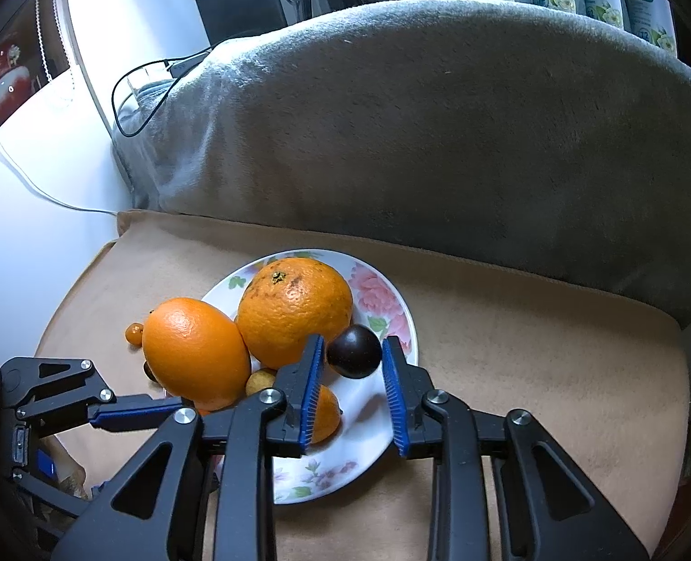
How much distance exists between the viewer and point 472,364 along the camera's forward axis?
0.152m

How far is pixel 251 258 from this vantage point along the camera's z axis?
0.878 ft

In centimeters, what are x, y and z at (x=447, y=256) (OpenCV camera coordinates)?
(7.5, -1.8, 19.6)

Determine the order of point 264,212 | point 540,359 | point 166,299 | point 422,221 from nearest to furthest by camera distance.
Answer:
point 540,359, point 422,221, point 264,212, point 166,299

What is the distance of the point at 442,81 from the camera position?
108mm

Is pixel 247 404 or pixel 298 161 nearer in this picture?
pixel 247 404

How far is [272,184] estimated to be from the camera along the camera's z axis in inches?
8.40

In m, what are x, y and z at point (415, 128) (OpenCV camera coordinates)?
(0.039, -0.085, 0.136)

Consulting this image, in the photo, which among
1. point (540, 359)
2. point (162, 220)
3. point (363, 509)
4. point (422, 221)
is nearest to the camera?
point (363, 509)

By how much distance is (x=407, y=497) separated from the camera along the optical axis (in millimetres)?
115

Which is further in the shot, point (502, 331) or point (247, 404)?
point (502, 331)

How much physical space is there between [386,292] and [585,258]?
0.460 feet

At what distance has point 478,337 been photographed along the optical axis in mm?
161

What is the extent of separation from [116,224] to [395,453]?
61.1cm

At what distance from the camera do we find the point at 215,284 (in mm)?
261

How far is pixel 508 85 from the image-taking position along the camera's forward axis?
92mm

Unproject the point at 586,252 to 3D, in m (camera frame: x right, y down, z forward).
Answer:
(0.156, -0.017, 0.130)

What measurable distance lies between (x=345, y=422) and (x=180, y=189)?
296 mm

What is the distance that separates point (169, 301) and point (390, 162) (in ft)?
0.529

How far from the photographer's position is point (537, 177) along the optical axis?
0.119 m

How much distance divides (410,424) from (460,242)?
0.145m

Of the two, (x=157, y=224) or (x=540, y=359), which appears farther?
(x=157, y=224)

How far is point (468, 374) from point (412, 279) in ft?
0.256
